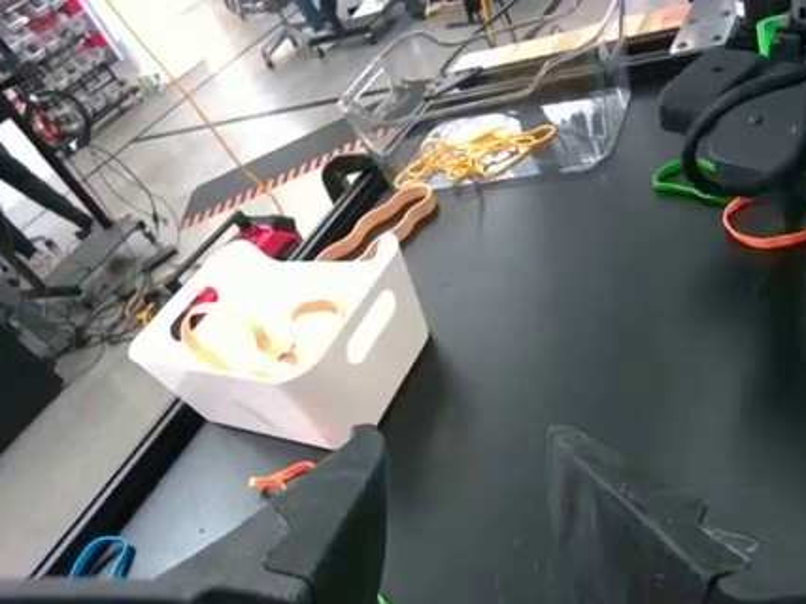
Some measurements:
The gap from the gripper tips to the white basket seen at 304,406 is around two hundred seventy-seven millimetres.
